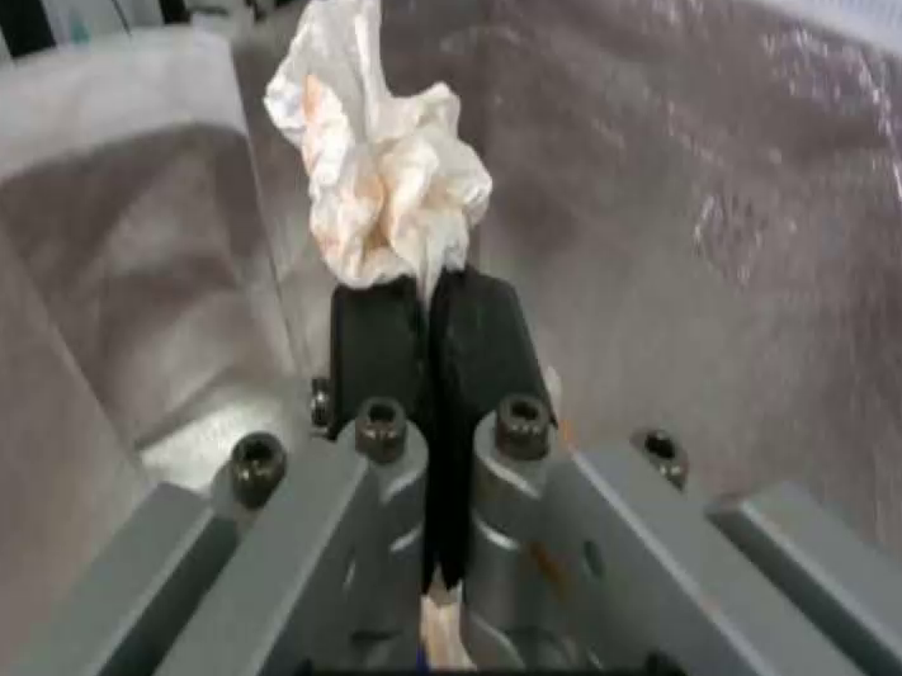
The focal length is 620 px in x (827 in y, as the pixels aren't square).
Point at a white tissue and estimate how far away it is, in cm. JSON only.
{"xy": [400, 189], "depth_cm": 12.4}
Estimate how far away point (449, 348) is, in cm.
10.9
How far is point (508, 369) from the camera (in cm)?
10.6
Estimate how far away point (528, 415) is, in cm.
9.7
